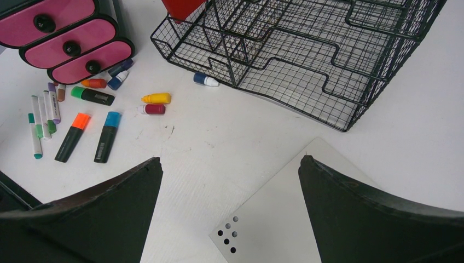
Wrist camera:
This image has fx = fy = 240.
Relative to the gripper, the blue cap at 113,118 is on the left.
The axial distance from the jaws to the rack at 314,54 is 13.2 inches.
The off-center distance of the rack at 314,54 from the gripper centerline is 6.5 inches right.
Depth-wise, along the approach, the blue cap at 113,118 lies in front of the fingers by 9.8 inches.
